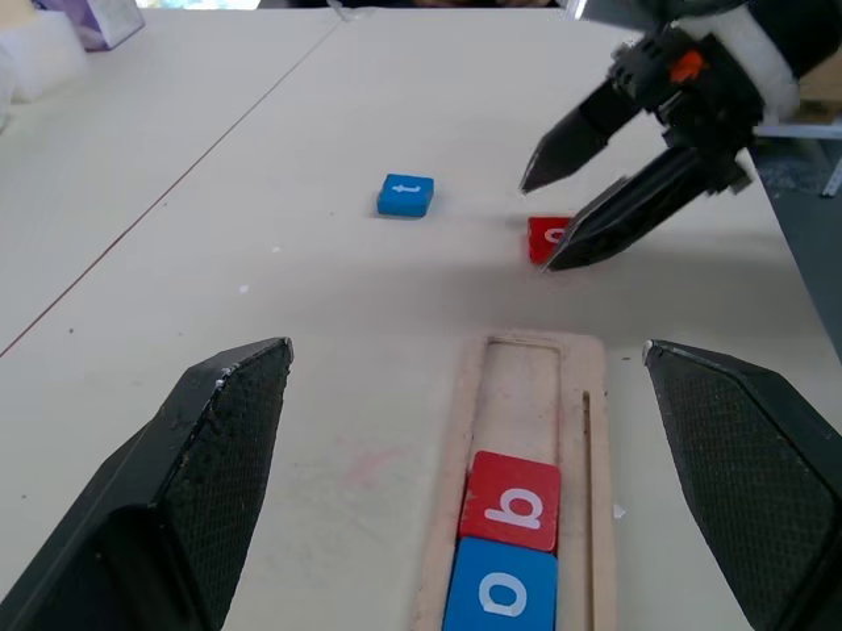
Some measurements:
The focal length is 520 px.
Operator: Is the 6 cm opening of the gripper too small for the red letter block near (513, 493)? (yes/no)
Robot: No
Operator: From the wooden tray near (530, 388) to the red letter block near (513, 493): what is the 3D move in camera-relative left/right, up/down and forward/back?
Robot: 1.4 cm left, 3.2 cm down and 3.8 cm back
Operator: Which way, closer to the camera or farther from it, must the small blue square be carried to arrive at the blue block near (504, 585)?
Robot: Closer
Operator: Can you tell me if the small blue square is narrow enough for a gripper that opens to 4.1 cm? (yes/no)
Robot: Yes
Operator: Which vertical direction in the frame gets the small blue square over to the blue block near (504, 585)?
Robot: Down
